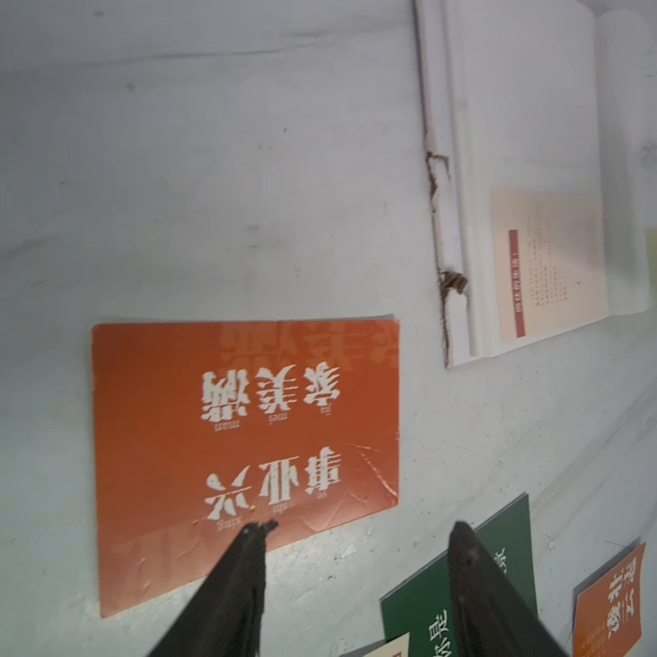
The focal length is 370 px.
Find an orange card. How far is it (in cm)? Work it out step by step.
Pixel: (246, 416)
Edge pixels: (96, 470), (398, 465)
Span in pixels = sqrt((398 - 96)^2 + (470 - 465)^2) = 302 px
Actual span: about 14.5 cm
Distance from the camera = focal length * actual span / span in pixels = 370 * 14.5 / 302 = 17.8 cm
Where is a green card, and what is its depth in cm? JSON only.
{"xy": [414, 607], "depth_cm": 22.1}
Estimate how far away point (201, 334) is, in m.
0.154
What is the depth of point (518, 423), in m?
0.276
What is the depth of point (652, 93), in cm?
38.4
